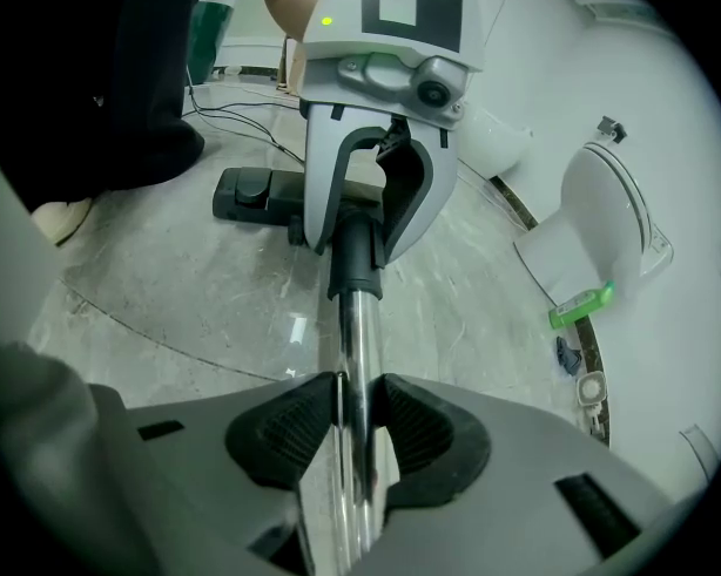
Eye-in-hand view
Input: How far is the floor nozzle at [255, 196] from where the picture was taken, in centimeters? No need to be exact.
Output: 15 cm
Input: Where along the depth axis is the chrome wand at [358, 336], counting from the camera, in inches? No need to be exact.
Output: 4 in
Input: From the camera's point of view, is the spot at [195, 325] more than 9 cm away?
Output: Yes
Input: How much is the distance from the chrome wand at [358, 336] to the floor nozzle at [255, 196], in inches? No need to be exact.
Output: 6 in
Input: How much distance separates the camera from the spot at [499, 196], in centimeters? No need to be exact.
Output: 108 cm
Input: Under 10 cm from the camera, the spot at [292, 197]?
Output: No
